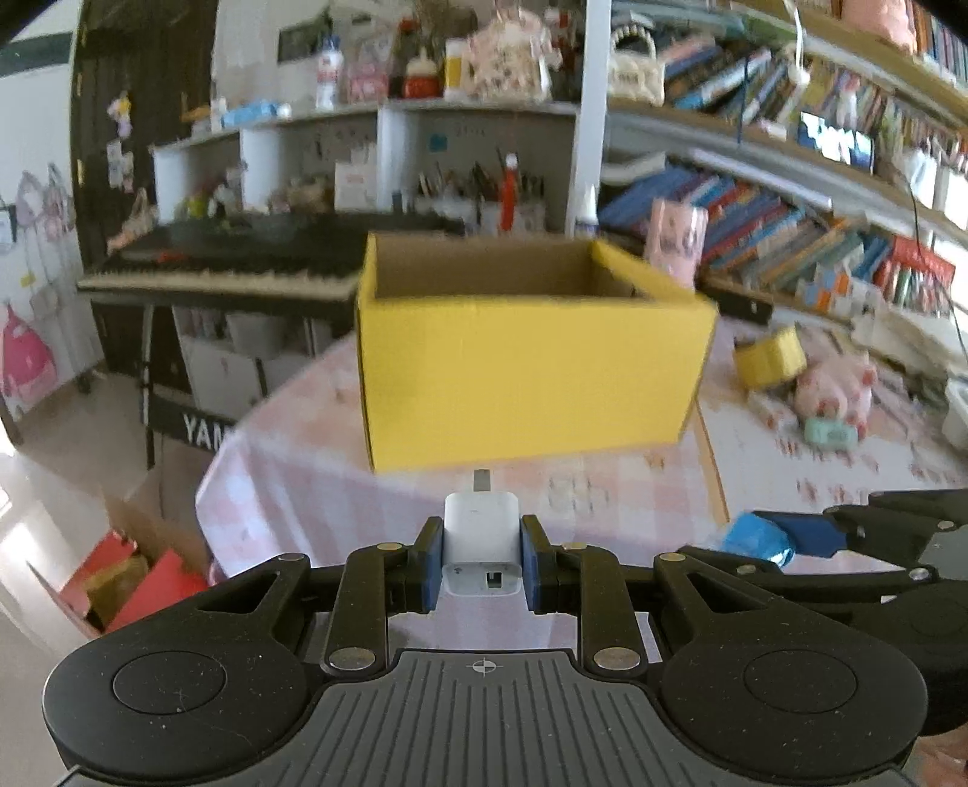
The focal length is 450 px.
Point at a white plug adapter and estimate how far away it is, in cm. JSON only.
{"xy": [482, 523], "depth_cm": 13.4}
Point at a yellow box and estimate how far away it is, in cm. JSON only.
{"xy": [499, 348], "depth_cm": 25.8}
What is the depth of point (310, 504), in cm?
32.3
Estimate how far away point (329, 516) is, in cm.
32.3
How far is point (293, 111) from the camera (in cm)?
82.9
